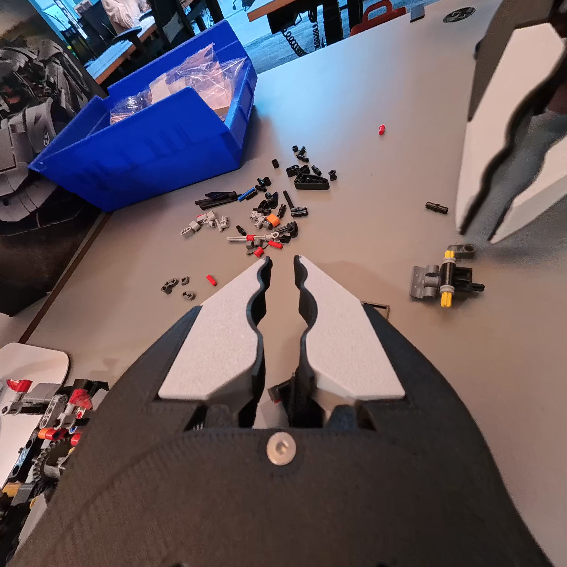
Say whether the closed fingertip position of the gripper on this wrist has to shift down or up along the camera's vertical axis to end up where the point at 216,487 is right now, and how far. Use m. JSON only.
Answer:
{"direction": "down", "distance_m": 0.053}

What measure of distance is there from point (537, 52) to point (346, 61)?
1.116 feet

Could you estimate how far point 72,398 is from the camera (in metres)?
0.16

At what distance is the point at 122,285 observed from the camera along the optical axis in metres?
0.29

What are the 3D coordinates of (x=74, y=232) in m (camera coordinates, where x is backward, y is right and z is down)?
(-0.380, -0.333, -0.081)

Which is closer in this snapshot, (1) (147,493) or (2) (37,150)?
(1) (147,493)

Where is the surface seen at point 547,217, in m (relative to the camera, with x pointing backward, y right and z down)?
(-0.157, 0.175, -0.044)

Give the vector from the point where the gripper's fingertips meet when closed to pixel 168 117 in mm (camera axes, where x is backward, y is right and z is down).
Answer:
(-111, -127, -167)

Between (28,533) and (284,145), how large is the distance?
393 millimetres

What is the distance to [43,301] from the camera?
1.117 feet

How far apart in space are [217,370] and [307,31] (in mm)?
3451

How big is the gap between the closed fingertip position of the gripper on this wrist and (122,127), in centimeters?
27.4

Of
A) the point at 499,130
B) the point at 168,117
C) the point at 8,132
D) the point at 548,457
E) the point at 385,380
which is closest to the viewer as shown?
the point at 385,380

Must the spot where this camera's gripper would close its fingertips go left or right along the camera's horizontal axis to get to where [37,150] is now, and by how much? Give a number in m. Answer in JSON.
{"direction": "left", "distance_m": 0.357}

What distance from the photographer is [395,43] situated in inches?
13.44

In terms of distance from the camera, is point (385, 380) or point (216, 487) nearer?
point (216, 487)

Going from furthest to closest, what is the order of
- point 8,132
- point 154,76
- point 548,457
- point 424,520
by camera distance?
point 154,76, point 8,132, point 548,457, point 424,520

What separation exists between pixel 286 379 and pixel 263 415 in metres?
0.03

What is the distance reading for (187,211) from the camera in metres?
0.32

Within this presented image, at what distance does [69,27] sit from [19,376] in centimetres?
421.0

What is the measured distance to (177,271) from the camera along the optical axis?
266 millimetres

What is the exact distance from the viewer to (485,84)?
13.4 cm

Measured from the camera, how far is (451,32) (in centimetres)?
30.5

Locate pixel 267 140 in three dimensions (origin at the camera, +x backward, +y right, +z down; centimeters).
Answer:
(-33.8, -2.2, -20.3)

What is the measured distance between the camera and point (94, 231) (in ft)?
1.29

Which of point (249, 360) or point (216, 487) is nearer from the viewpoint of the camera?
point (216, 487)

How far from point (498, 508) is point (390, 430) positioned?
0.80 inches
